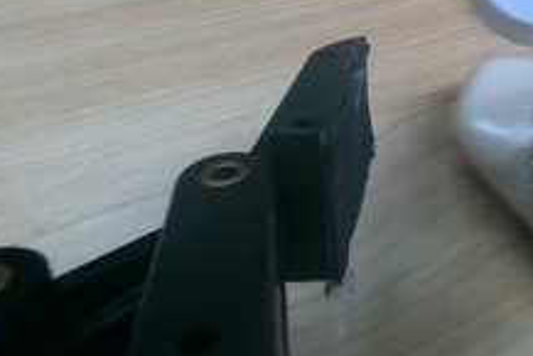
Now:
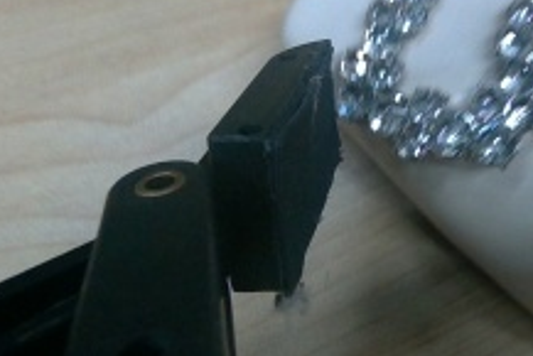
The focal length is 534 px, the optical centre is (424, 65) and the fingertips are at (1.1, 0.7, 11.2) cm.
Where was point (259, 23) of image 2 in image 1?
[399, 102]
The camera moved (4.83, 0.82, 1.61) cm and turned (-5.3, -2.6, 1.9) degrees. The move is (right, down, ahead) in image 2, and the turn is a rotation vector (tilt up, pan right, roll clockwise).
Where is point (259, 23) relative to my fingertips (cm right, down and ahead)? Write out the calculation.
Same point in image 1: (399, 102)
Lens distortion: small
Corrected for the turn = (399, 102) rotated by (5.3, 2.6, -1.9) degrees = (424, 53)
Disparity in x = 424 - 259 = 165 px
Pixels from centre = 424 - 424 = 0 px
Depth = (focal length * move right - pixels from centre * move ahead) / disparity = (534 * 4.83 - 0 * 1.61) / 165 = (2579.22 - 0) / 165 = 2579.22 / 165 = 15.6 cm
Right of the camera = (x - centre x) * depth / focal length = (259 - 424) * 15.6 / 534 = -4.8 cm
Down from the camera = (y - centre y) * depth / focal length = (23 - 65) * 15.6 / 534 = -1.2 cm
From the fingertips = (right, down, depth) - fingertips = (-4.8, -1.2, 15.6) - (1.1, 0.7, 11.2) = (-5.9, -1.9, 4.4) cm
Between the fingers? no
